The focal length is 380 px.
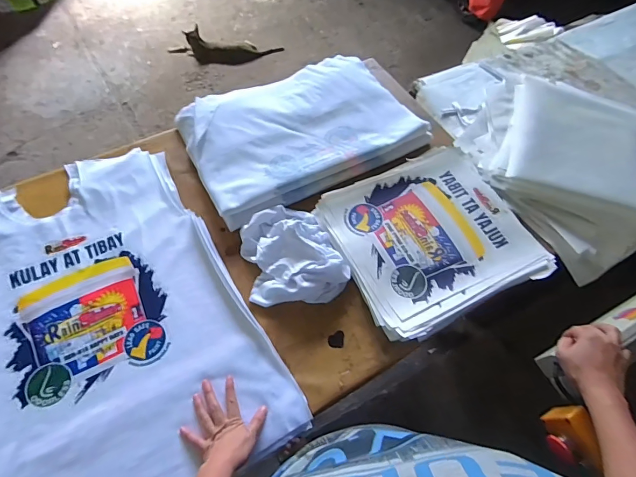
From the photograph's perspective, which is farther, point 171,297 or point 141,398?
point 171,297

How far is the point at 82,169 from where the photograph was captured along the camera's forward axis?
868 millimetres

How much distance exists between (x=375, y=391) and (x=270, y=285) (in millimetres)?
761

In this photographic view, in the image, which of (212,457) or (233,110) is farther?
(233,110)

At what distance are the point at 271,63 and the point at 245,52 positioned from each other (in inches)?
7.90

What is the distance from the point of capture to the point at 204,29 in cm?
254.0

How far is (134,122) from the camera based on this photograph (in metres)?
2.092

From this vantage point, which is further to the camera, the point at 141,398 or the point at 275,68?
the point at 275,68

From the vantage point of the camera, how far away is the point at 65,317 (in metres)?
0.717

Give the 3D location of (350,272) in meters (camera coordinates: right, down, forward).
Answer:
(0.068, 0.070, 0.769)

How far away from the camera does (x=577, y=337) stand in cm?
56.4

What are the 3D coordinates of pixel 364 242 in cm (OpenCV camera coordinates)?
(9.9, 0.9, 79.4)

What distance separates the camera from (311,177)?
87.0cm

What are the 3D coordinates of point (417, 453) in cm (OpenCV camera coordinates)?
(8.5, 18.3, 32.0)

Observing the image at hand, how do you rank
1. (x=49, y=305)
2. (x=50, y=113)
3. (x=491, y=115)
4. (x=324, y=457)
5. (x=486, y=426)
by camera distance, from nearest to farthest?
(x=324, y=457)
(x=49, y=305)
(x=491, y=115)
(x=486, y=426)
(x=50, y=113)

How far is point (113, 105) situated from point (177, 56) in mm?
513

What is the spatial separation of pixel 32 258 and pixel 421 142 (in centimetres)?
89.6

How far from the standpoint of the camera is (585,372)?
1.713ft

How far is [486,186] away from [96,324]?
0.871 m

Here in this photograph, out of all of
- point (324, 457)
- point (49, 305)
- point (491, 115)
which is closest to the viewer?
point (324, 457)

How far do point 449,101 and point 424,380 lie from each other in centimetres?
95.8

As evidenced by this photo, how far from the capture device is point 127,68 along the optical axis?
7.637ft

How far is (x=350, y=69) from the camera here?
3.424 feet
